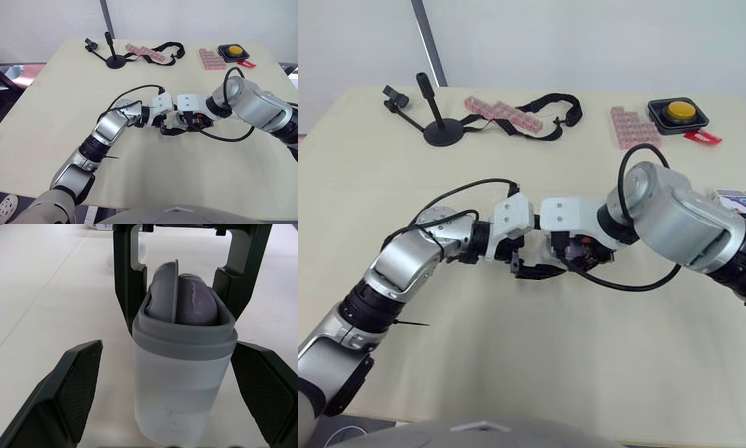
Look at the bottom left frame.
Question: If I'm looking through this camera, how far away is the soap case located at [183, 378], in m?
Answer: The camera is 0.071 m from the soap case located at [183, 378].

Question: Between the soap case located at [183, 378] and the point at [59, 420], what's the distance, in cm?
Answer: About 4.6 cm apart.

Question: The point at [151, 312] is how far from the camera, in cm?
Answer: That's 7.5 cm.

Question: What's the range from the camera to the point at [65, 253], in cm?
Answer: Its depth is about 33.7 cm.

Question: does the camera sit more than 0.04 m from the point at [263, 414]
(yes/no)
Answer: yes

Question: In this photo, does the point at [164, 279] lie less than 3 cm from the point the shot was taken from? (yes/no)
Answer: no

